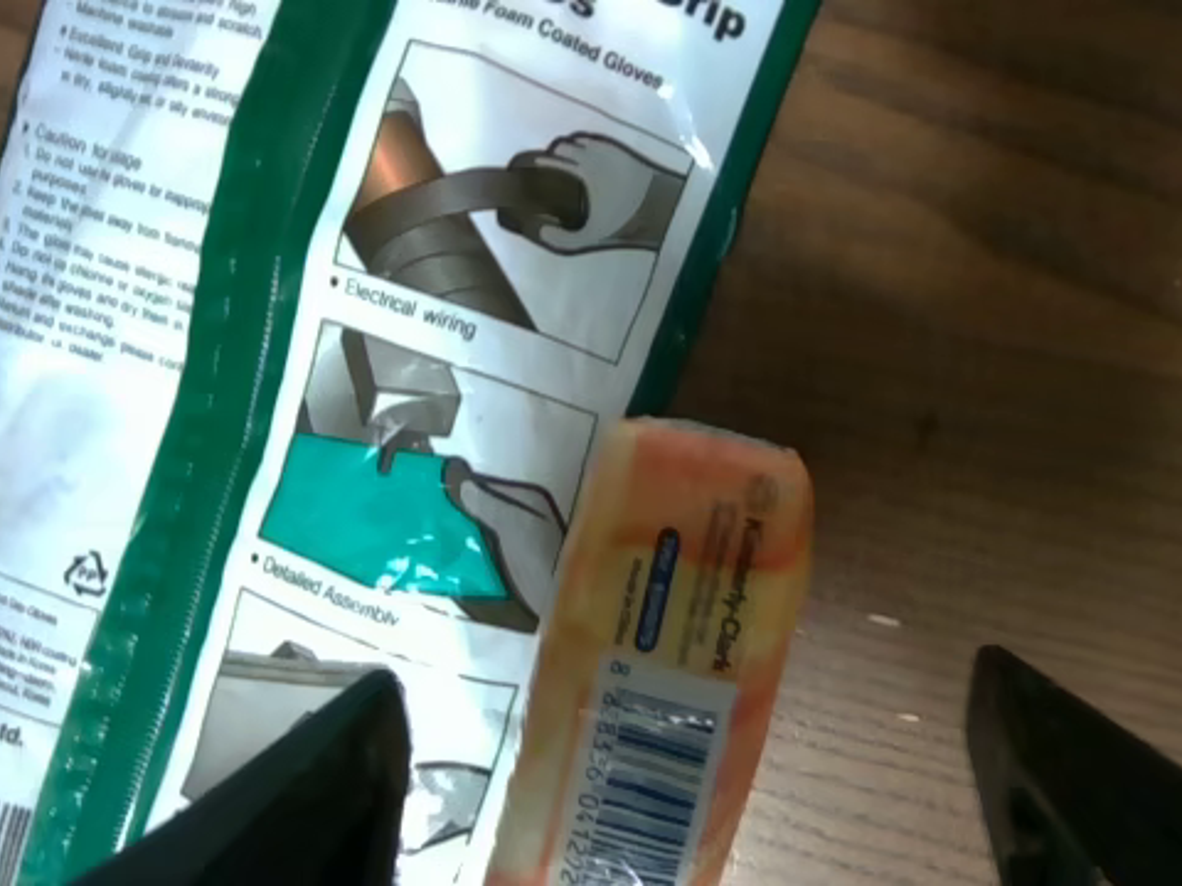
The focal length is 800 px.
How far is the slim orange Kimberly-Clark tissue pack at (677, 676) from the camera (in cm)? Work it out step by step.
Actual size ≈ 2.8 cm
Edges: (546, 643), (772, 700)
Size in pixels = sqrt((772 - 546)^2 + (700 - 643)^2) = 233 px
Distance from the camera = focal length * actual size / size in pixels = 800 * 2.8 / 233 = 9.6 cm
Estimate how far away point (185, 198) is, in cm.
13.6
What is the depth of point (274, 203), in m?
0.131
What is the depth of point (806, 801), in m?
0.142
